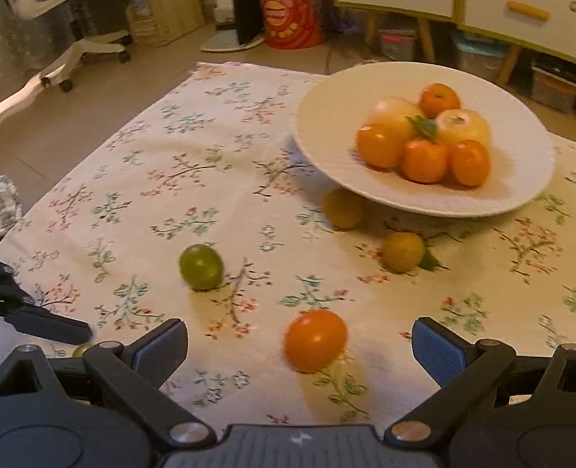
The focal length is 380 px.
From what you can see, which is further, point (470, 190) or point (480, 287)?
point (470, 190)

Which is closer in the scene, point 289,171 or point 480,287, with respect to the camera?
point 480,287

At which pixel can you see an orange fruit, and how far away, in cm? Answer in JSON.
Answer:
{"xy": [316, 340], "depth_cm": 18.5}

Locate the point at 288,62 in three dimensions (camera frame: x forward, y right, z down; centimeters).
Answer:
(118.4, -0.1, -58.0)

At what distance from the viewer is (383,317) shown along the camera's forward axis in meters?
0.21

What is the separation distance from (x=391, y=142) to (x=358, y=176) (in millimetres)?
36

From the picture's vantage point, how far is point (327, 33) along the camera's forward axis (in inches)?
49.74

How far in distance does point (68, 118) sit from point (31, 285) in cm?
126.5

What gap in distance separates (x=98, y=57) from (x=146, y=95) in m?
0.78

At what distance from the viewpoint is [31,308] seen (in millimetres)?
182

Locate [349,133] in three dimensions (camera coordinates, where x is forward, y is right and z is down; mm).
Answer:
(300, 51, -83)

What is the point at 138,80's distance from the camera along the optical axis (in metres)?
1.33

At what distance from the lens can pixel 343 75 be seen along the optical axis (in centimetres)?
32.8

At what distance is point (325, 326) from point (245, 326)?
0.181 feet

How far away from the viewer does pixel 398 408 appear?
0.569 ft

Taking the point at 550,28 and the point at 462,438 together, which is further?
the point at 550,28

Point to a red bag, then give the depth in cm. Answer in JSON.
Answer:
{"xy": [287, 6], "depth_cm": 114.5}

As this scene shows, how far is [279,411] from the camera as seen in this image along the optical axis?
183 millimetres

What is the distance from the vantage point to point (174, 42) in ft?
5.13
